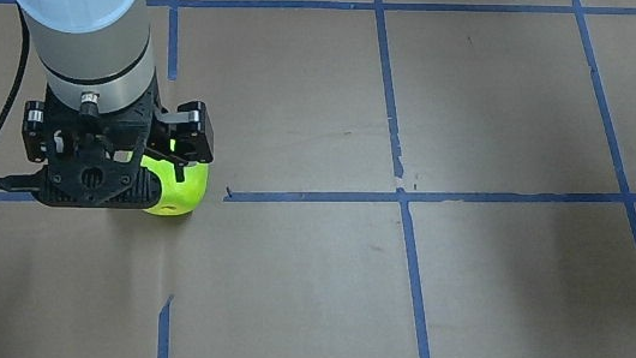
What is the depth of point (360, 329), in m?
0.796
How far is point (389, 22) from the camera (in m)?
0.977
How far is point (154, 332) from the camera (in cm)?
78.4
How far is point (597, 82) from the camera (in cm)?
94.6
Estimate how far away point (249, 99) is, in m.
0.911
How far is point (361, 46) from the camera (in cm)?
95.1
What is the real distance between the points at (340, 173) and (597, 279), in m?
0.273
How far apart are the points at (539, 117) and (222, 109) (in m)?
0.347
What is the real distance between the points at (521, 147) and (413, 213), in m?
0.147
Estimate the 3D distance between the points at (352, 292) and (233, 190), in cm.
15.6
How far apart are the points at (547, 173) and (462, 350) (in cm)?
21.8
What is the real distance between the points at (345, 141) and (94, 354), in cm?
33.4
